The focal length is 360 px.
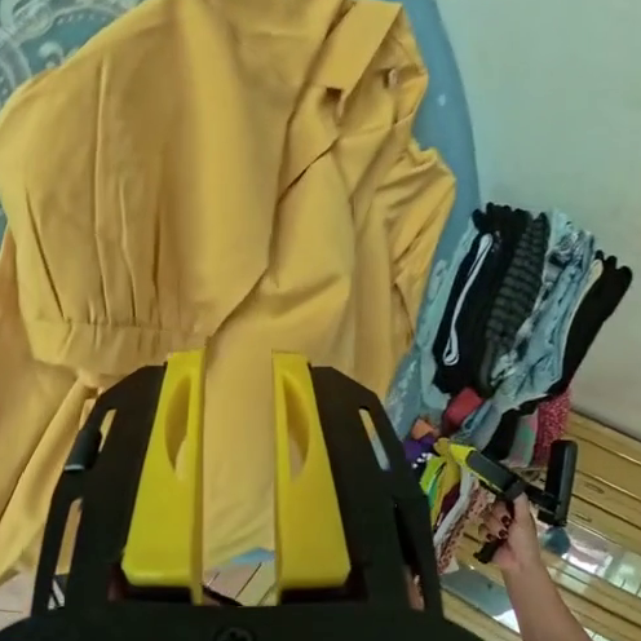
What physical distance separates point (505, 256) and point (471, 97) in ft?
1.251

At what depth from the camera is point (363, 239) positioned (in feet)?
1.693

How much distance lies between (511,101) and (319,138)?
0.635 m

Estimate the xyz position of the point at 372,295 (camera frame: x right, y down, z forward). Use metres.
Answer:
(0.081, -0.039, 0.569)

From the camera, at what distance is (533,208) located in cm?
93.8

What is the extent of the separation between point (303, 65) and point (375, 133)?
0.530 feet

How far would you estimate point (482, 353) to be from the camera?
0.794 m

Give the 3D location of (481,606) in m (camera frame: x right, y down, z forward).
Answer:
(0.872, 1.309, 1.351)

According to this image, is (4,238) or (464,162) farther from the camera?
(464,162)

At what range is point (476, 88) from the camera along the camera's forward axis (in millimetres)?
730

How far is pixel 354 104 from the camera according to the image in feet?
1.417

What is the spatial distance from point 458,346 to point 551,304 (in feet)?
0.779

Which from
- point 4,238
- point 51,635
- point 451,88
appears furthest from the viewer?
point 451,88

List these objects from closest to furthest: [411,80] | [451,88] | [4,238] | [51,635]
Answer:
[51,635], [4,238], [411,80], [451,88]

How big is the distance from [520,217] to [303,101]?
0.769 metres

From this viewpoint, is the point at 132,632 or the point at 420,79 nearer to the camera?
the point at 132,632

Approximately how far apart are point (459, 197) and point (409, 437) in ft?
2.090

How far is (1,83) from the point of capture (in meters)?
0.148

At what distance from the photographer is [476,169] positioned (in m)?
0.909

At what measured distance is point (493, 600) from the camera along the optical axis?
1351 millimetres

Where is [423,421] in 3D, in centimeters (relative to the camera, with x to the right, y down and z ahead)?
(30.4, 28.1, 101.8)

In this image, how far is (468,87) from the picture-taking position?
2.414ft

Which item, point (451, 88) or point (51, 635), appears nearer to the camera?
point (51, 635)
